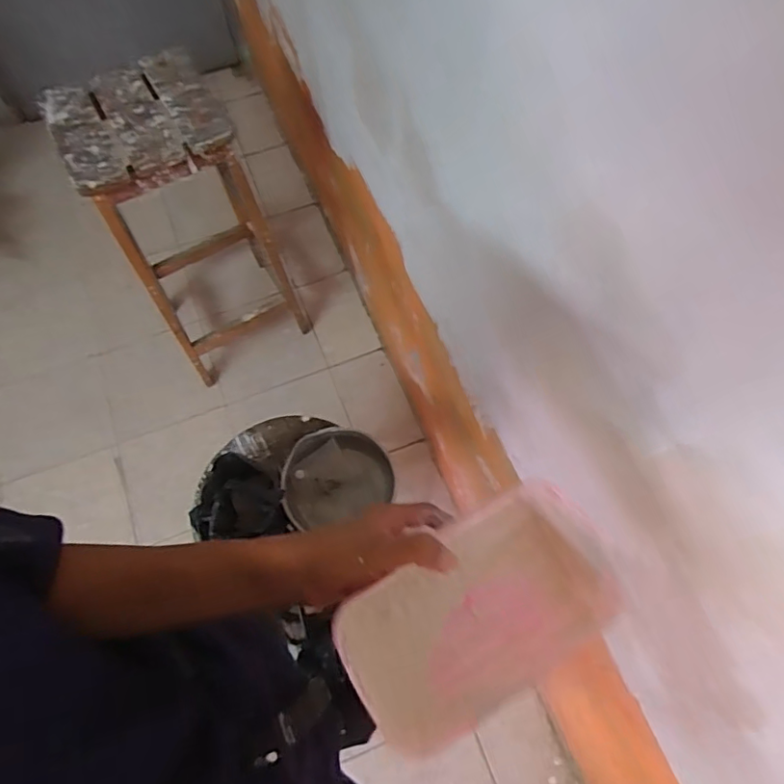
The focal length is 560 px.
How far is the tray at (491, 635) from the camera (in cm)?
42.1
